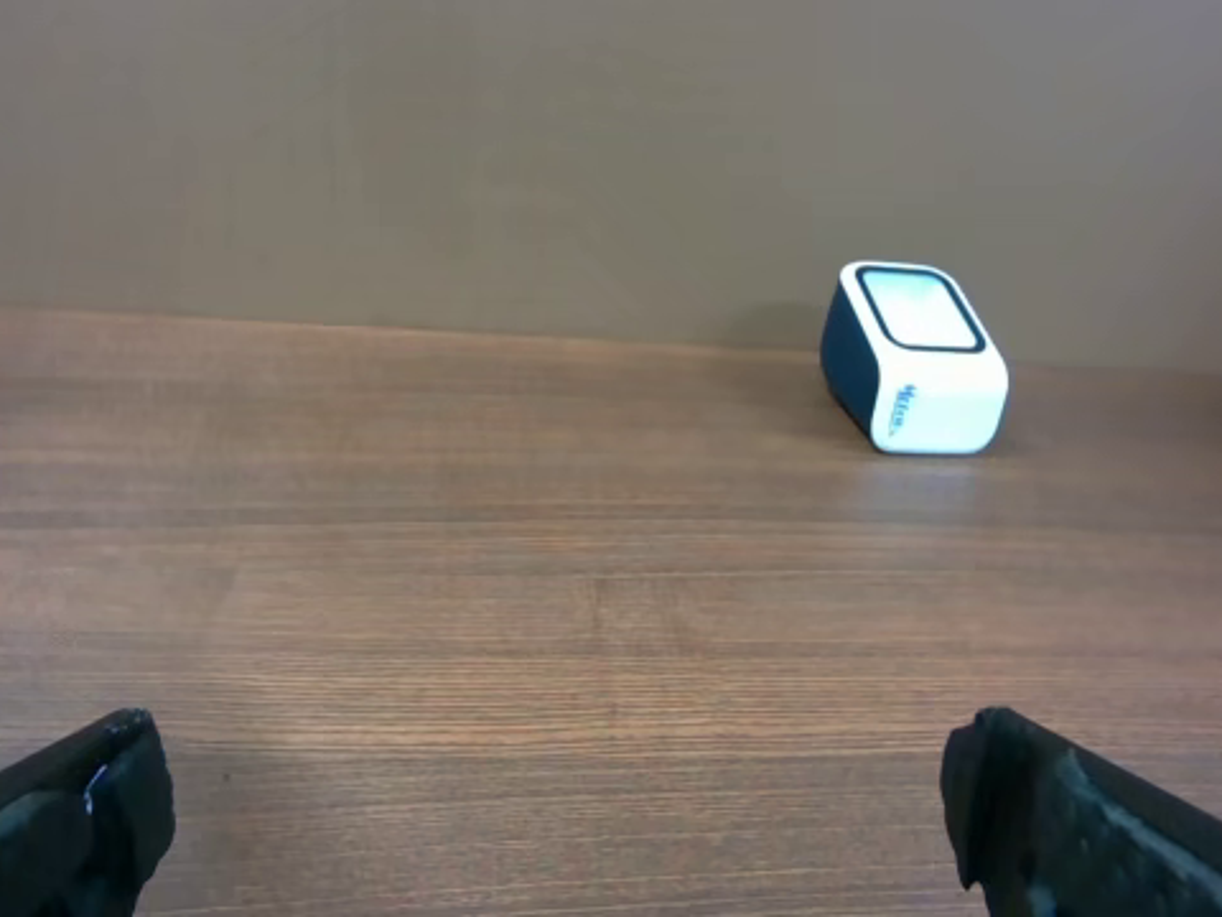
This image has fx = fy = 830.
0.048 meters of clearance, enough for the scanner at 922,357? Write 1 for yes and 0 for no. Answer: 0
